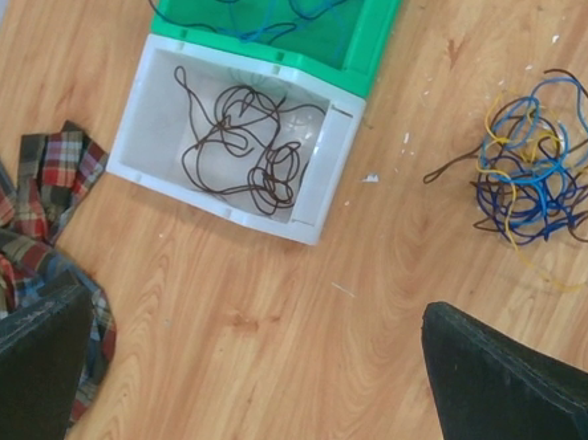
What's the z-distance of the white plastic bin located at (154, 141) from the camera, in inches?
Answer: 20.2 inches
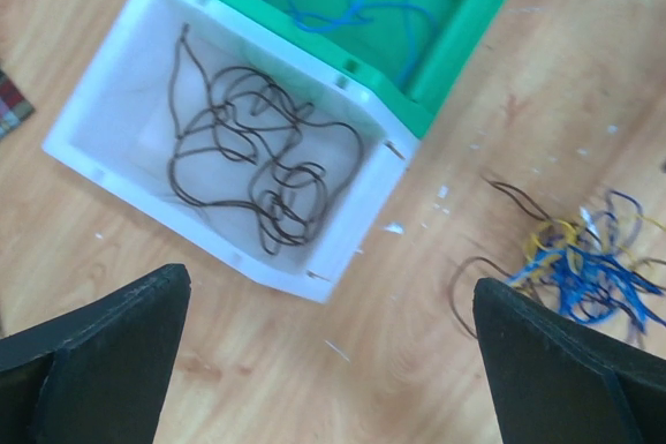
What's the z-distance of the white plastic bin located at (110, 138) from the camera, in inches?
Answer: 12.2 inches
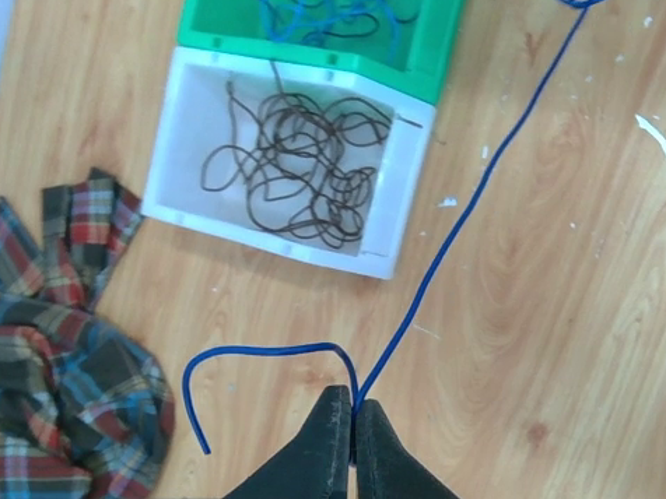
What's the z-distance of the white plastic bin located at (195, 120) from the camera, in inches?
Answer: 17.4 inches
